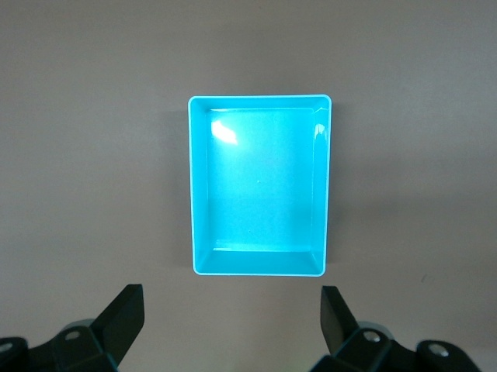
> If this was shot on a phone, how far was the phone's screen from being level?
9 degrees.
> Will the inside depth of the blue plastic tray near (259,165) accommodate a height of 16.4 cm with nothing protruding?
No.
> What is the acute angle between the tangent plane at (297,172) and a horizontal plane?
0 degrees.
